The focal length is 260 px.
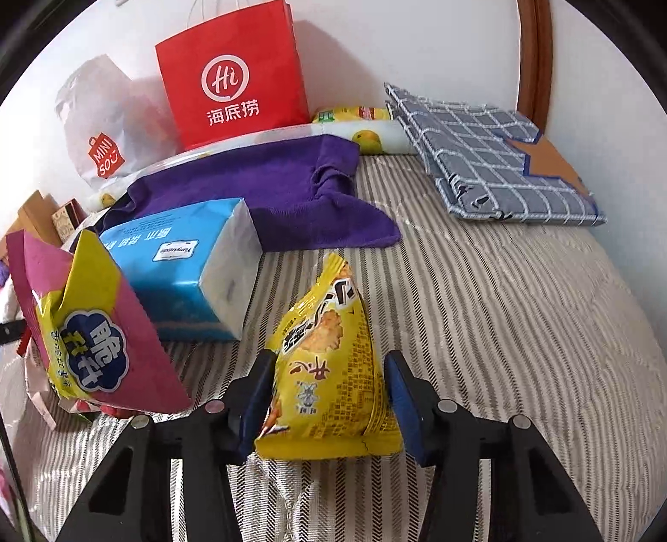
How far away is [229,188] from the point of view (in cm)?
30.9

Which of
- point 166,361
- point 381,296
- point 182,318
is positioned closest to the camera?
point 166,361

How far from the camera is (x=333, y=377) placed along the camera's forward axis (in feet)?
0.269

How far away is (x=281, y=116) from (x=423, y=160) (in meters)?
0.233

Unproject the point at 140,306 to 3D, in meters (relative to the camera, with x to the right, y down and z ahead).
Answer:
(-0.093, 0.016, 0.102)

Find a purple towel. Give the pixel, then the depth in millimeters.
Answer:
[266, 193], 279 millimeters

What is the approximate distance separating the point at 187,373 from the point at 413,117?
346 millimetres

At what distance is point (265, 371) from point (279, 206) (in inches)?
5.16

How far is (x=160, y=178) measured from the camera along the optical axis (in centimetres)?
34.8

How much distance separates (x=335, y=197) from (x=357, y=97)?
37.0 cm

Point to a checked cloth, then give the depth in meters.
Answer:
[497,163], 0.254 meters

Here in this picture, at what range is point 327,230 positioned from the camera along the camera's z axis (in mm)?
199

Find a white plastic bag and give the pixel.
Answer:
(99, 120)

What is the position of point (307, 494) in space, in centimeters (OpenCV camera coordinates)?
(-1.1, 9.9, 8.5)

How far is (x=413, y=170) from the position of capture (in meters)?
0.320

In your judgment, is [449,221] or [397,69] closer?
[449,221]

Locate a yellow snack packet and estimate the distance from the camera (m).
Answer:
(330,364), 0.083 m

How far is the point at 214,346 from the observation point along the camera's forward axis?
147mm

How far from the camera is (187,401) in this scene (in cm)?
11.7

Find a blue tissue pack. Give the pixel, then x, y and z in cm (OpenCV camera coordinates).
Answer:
(185, 266), at (-7.4, -0.3, 11.7)

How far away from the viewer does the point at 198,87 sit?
311mm

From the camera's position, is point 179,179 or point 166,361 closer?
point 166,361

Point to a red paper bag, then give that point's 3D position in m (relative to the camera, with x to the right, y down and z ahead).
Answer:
(232,73), at (-0.154, -0.310, 0.302)
